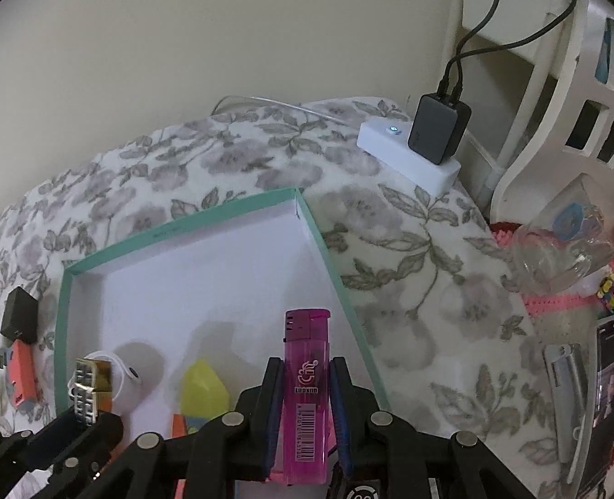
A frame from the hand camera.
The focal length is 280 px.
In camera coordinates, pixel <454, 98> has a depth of one hundred ninety-eight millimetres.
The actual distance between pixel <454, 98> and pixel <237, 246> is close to two hundred thirty millimetres.
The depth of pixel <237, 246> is two hundred twenty-two millimetres.
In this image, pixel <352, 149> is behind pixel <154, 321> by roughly one hundred eighteen millimetres.
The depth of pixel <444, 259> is two hundred seventeen millimetres.
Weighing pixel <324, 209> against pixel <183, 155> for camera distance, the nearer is pixel <324, 209>.
